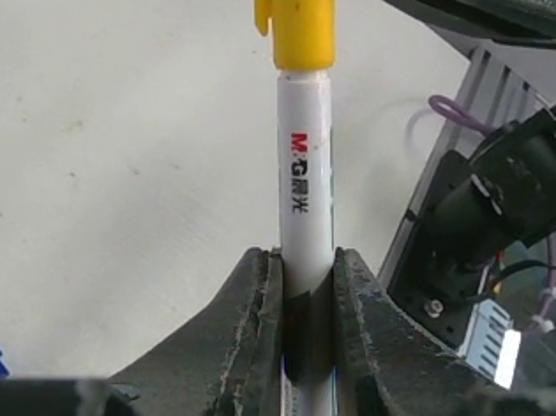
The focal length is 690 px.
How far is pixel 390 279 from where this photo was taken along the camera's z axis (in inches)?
21.01

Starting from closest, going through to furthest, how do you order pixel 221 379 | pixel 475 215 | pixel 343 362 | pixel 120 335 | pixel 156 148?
pixel 221 379
pixel 343 362
pixel 120 335
pixel 156 148
pixel 475 215

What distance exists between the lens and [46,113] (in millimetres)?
459

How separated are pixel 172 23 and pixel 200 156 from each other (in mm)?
129

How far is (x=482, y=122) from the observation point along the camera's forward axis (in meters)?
0.69

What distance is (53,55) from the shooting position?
0.49m

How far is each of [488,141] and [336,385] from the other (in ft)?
1.32

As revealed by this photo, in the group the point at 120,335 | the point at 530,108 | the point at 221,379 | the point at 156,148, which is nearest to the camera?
the point at 221,379

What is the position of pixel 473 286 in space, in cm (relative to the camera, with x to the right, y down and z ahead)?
(16.1, 6.4, 56.4)

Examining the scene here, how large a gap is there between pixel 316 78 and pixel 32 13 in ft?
1.43

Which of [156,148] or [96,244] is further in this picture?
[156,148]

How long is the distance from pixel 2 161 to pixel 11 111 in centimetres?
3.9

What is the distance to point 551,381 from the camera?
0.58 meters

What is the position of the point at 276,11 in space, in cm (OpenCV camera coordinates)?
(0.0, -3.4, 12.0)

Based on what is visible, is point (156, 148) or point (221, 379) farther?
point (156, 148)

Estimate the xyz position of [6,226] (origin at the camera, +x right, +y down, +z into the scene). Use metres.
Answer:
(-0.157, 0.010, 0.407)

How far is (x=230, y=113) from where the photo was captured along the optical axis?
539 mm

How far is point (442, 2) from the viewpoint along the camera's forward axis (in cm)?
13.3

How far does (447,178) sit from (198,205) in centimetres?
24.7

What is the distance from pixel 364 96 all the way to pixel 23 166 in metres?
0.32

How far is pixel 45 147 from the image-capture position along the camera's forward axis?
1.461 ft

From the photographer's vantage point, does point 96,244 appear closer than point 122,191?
Yes

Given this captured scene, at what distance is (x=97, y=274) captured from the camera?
0.42 metres
